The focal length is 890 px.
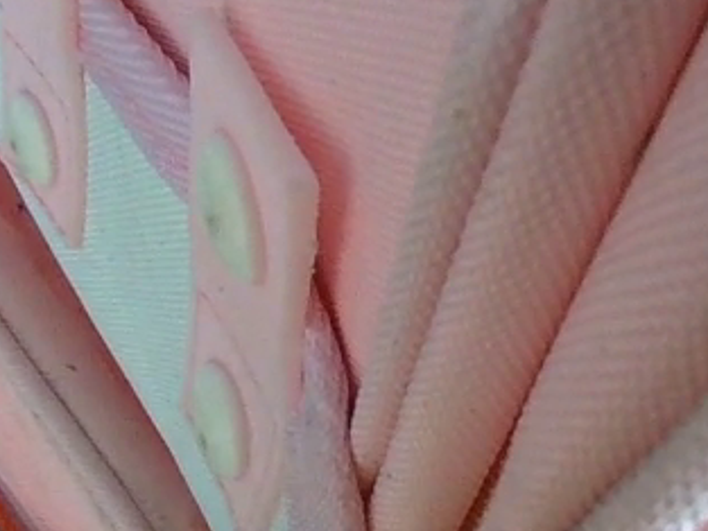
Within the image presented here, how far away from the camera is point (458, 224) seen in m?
0.070

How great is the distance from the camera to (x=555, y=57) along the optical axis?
0.058 metres

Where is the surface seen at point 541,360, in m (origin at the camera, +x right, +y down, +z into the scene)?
(0.015, 0.008, 0.070)

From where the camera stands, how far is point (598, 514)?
0.061 meters

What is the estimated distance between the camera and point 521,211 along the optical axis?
64 millimetres

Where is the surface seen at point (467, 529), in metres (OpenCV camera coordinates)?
(0.011, 0.025, 0.083)

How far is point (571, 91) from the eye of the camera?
58 millimetres

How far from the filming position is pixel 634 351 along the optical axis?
58 mm

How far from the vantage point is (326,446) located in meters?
0.093

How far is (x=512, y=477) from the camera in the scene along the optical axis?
0.234ft

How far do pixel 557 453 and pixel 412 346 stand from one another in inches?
0.71

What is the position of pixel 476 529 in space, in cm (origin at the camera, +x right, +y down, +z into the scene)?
(1.1, 2.5, 8.1)

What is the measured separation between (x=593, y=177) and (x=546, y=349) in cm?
1.5

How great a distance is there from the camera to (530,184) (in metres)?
0.063

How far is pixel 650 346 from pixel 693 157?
1.3cm
